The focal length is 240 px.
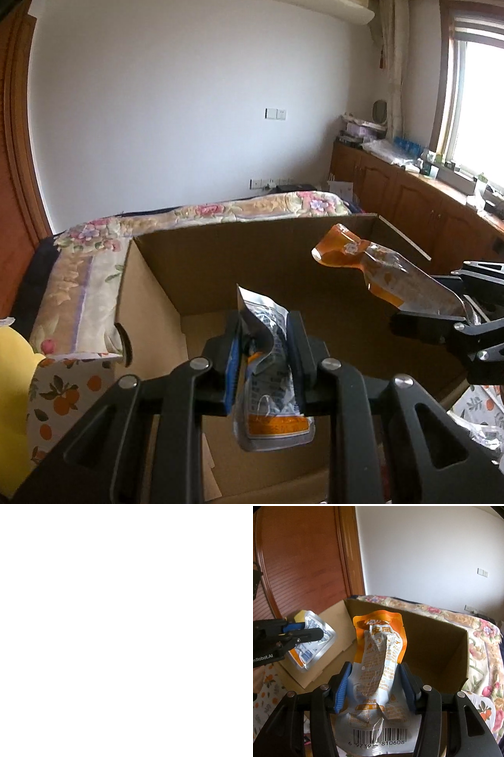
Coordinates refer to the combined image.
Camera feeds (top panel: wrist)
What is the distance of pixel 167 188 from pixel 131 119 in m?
0.624

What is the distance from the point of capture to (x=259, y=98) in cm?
152.2

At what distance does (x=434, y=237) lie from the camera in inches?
44.72

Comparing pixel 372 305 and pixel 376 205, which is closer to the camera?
pixel 372 305

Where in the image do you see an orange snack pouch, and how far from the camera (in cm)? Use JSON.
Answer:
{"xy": [377, 267], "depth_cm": 14.8}

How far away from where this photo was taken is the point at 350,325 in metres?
0.282

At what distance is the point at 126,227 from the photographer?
918 millimetres

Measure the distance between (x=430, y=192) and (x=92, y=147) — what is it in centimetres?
227.5

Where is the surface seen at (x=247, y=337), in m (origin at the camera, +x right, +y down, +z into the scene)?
(-0.003, 0.041, 0.108)

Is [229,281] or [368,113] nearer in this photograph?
[229,281]

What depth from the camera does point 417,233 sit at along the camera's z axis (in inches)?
50.08

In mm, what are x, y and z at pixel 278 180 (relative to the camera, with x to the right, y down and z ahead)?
(217, -621, 1983)

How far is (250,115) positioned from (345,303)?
1.692 m

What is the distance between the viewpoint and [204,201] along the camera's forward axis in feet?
6.234

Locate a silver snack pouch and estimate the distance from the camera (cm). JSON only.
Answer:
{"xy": [269, 387], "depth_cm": 9.0}

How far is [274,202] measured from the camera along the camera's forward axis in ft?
3.785

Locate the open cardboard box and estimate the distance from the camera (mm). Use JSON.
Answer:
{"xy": [152, 309], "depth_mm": 204}

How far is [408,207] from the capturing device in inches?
51.43

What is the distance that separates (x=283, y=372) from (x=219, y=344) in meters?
0.032

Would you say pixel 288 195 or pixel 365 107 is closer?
pixel 288 195

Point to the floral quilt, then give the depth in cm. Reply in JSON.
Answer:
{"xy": [86, 287], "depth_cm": 60.5}
